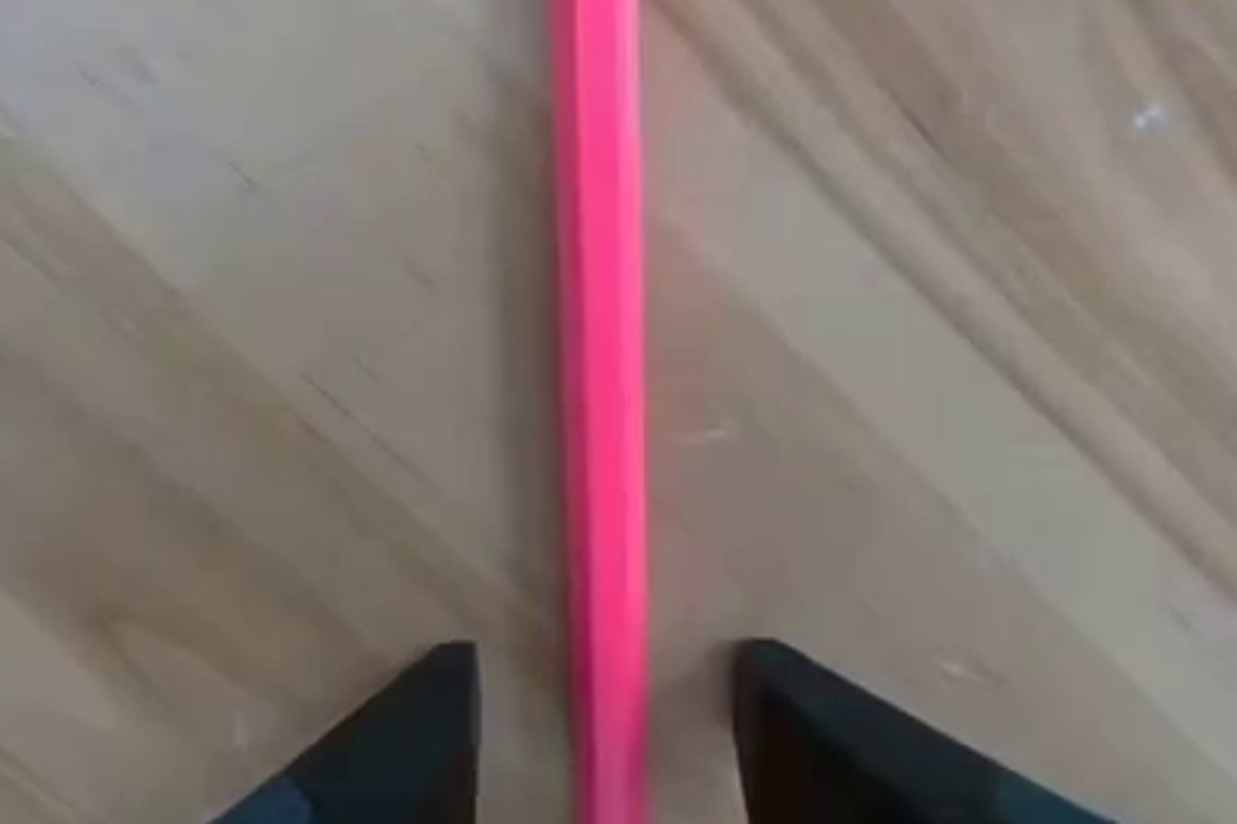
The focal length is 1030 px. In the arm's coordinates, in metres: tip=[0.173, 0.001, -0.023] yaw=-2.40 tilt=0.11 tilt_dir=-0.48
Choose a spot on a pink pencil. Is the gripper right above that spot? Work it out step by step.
Pink pencil: pixel (597, 410)
Where the gripper would land: (621, 679)
Error right in the picture ≈ -0.003 m
Error up in the picture ≈ 0.030 m
Picture right, in the arm's axes = (cos(yaw), sin(yaw)) = (cos(-2.40), sin(-2.40)) = (-0.737, -0.675)
Picture up, in the arm's axes = (-sin(yaw), cos(yaw)) = (0.675, -0.737)
Move = error right * picture right + error up * picture up = -0.003 * (-0.737, -0.675) + 0.030 * (0.675, -0.737) = (0.022, -0.020) m
Target = tip + move = (0.173, 0.001) + (0.022, -0.020) = (0.195, -0.019) m
Length of the move = sqrt(0.022^2 + (-0.020)^2) = 0.030 m
Lined up (within 0.02 m)? 0.030 >= 0.02, so no
